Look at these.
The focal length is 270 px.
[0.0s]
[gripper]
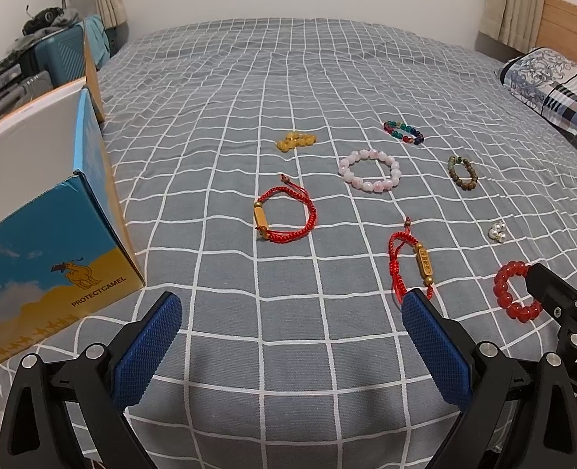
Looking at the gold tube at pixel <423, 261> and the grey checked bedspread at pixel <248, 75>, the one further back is the grey checked bedspread.
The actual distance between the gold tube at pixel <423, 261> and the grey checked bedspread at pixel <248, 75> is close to 0.59 m.
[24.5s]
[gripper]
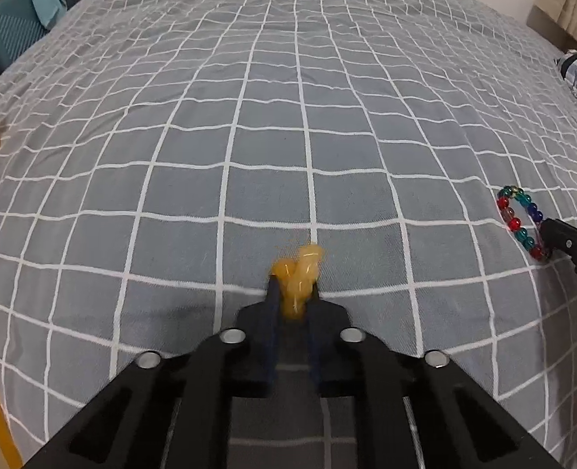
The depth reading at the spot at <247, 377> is 0.07 m.
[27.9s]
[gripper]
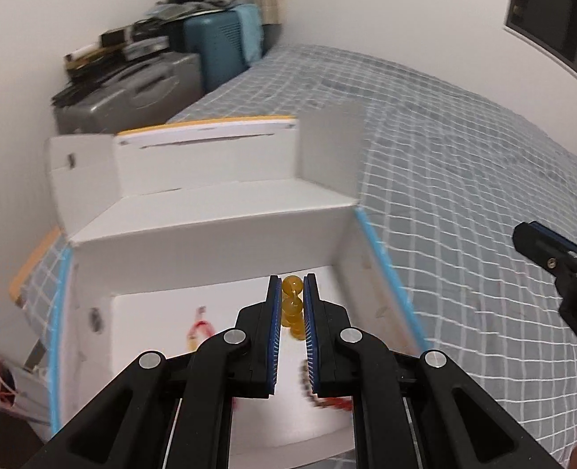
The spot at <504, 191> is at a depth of 0.58 m.
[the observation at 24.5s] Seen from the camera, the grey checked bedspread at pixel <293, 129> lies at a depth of 0.18 m.
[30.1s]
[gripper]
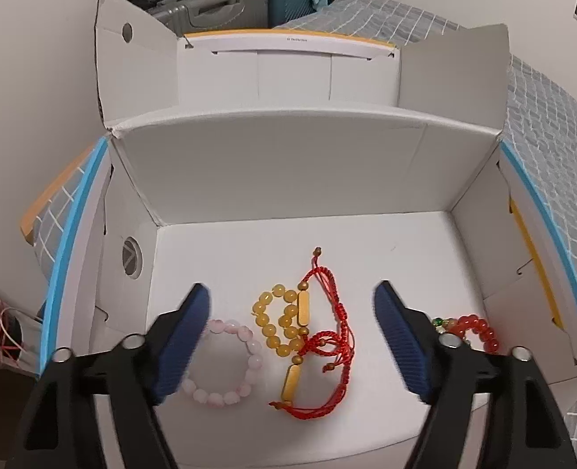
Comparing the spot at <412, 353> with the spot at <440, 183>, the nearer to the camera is the spot at <412, 353>.
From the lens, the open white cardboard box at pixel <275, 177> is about 0.22 m away.
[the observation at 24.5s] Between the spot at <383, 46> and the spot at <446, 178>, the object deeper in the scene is the spot at <383, 46>.
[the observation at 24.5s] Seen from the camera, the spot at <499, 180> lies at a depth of 0.17 m.
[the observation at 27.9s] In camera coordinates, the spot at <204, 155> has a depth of 0.46 m.
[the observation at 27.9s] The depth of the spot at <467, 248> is 0.43 m.
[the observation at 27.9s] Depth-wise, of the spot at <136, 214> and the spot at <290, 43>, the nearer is the spot at <136, 214>.
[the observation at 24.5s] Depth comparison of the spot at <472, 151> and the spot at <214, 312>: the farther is the spot at <472, 151>.
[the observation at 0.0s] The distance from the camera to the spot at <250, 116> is 0.39 m.
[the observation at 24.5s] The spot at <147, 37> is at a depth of 0.29 m.
